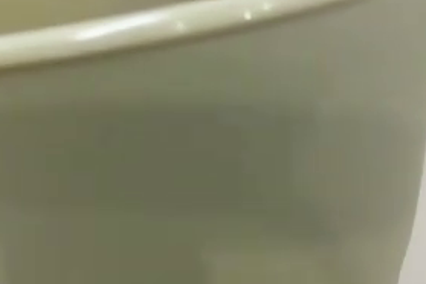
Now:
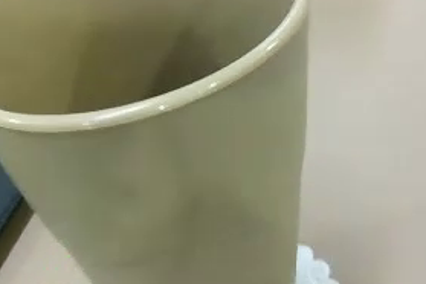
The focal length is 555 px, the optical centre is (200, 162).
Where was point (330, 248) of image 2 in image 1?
out of view
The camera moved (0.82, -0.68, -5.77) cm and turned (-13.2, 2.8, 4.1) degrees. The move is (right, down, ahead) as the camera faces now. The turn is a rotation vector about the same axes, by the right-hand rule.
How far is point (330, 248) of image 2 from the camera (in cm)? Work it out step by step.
In image 1: out of view, so can't triangulate
Estimated depth ≈ 25.0 cm
